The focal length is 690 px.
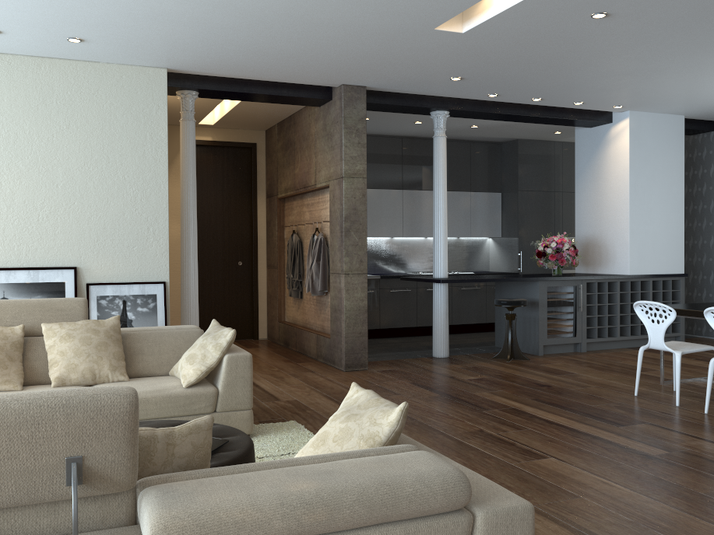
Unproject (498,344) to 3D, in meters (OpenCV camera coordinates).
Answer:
(1.84, 1.00, 9.02)

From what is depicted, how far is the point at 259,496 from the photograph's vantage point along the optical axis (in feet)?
5.23

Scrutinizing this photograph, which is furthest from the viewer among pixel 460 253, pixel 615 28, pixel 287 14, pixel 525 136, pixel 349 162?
pixel 460 253

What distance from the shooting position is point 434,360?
794 centimetres

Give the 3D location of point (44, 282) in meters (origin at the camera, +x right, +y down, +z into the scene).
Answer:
(-2.75, 0.13, 6.03)

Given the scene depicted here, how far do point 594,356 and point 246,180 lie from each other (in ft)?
17.1

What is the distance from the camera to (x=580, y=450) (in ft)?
14.3

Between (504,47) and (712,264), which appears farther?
(712,264)

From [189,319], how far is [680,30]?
201 inches

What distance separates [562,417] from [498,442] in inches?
35.0

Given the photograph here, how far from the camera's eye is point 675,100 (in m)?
8.14

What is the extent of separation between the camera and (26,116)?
5.98 metres

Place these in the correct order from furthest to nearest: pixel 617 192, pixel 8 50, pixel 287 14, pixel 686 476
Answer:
pixel 617 192
pixel 8 50
pixel 287 14
pixel 686 476

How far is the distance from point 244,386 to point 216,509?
305 cm

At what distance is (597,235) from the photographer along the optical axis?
9.23 metres

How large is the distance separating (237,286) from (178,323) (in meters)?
0.97

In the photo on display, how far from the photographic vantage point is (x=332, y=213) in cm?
746

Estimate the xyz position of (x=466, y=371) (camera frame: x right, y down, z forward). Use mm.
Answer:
(1142, 1082, 7222)

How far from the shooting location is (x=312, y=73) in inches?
264

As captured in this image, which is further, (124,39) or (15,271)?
(15,271)

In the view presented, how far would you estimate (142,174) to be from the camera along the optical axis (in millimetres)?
6378

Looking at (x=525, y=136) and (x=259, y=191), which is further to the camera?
(x=525, y=136)

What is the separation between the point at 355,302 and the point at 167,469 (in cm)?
546
